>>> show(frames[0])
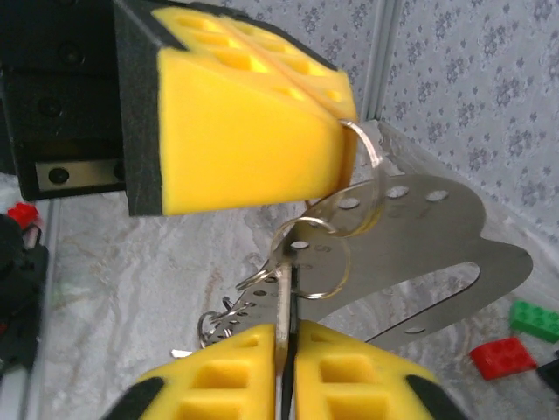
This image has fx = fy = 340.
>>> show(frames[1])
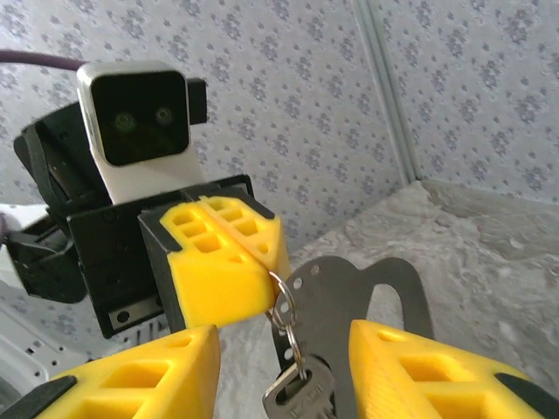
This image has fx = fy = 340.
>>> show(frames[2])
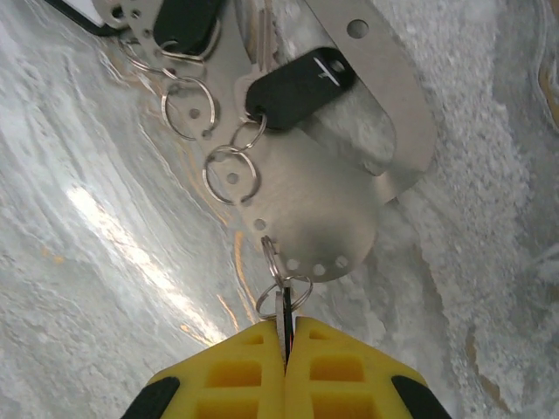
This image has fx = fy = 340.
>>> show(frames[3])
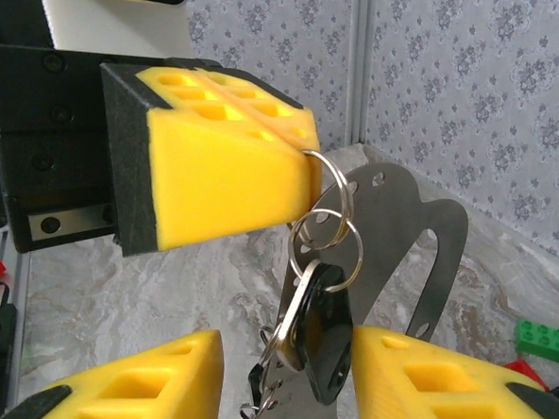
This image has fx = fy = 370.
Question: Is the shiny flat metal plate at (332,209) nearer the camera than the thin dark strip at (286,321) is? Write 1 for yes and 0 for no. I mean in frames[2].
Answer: 0

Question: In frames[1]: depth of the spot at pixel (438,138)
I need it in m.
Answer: The spot at pixel (438,138) sits about 0.777 metres away.

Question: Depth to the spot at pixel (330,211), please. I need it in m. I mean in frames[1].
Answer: Depth: 0.863 metres.

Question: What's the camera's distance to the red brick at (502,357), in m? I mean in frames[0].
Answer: Looks like 0.369 metres.

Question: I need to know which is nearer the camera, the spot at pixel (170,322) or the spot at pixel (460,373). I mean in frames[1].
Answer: Pretty sure it's the spot at pixel (460,373).

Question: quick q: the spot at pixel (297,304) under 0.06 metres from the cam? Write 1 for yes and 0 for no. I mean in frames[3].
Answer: 0

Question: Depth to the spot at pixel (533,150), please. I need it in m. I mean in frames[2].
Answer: 0.133 metres, roughly.

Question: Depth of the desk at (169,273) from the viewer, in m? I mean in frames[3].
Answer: 0.563 metres.

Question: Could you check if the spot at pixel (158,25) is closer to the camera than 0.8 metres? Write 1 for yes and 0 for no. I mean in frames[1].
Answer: 1

